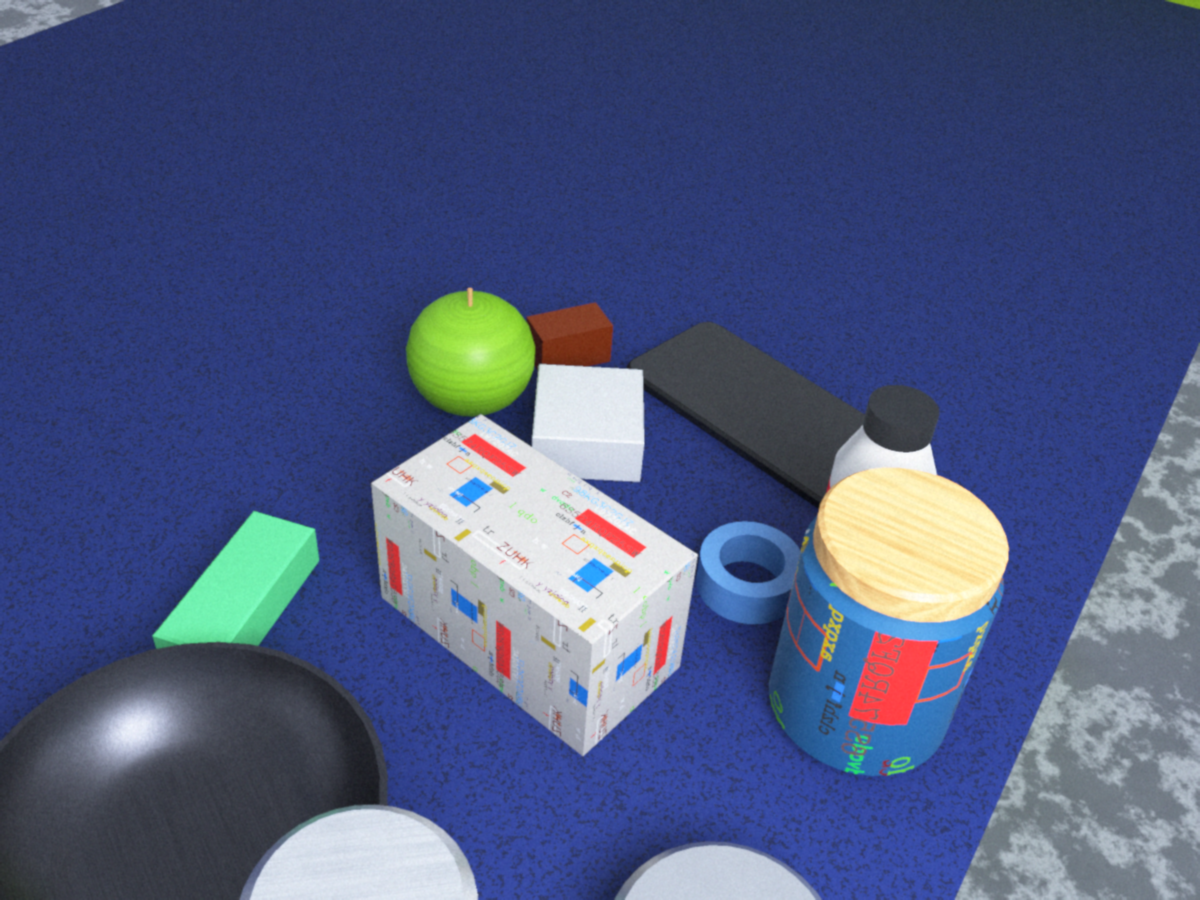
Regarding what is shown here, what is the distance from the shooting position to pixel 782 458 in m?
0.652

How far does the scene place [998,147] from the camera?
0.963 metres

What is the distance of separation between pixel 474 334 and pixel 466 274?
0.160 m

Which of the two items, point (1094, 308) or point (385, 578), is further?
point (1094, 308)

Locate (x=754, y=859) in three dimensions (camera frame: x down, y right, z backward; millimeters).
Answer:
(151, 57, -443)

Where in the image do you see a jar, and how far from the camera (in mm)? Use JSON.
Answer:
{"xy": [886, 619], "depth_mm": 450}

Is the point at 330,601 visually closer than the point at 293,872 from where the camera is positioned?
No

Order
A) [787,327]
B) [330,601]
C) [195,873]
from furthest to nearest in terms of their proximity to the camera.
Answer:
1. [787,327]
2. [330,601]
3. [195,873]

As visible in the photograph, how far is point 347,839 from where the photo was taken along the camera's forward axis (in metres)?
0.344

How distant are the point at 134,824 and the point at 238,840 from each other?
4.2 cm

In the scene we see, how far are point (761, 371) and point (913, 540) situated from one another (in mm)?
264

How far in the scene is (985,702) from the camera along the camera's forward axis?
547mm

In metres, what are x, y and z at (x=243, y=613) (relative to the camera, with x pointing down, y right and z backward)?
(0.072, -0.157, -0.530)

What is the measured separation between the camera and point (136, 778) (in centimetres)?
48.7

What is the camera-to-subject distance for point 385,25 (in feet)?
3.519

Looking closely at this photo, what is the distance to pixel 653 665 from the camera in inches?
20.66

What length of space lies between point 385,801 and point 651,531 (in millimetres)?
153

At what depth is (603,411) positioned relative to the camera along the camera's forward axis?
2.105ft
